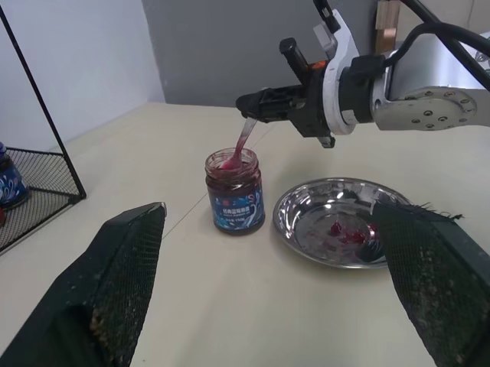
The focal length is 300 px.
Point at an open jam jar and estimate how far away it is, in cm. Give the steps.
Location: (233, 192)
Opposite edges: (230, 148), (238, 234)
Apparent span = √((238 − 230)² + (234 − 148)²) = 86 px
Actual span ≈ 8.7 cm
Distance from the camera = focal length × actual span ÷ apparent span = 300 × 8.7 ÷ 86 = 30.3 cm
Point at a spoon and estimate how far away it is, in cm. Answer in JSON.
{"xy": [238, 144], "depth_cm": 30.4}
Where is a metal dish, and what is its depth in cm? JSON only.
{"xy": [336, 229], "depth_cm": 29.8}
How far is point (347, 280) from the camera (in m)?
0.26
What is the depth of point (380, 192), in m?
0.31
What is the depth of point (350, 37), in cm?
24.9
